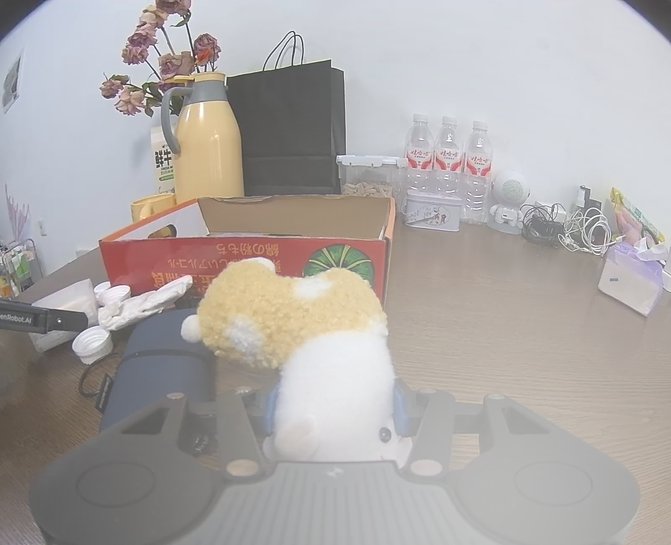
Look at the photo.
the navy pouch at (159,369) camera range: 170 millimeters
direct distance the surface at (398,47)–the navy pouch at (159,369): 729 millimeters
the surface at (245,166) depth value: 612 millimeters
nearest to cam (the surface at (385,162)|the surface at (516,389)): the surface at (516,389)
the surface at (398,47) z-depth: 502 millimeters
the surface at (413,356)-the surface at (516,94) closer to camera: the surface at (413,356)
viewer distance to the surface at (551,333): 254 millimeters
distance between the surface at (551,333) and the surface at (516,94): 567 millimeters
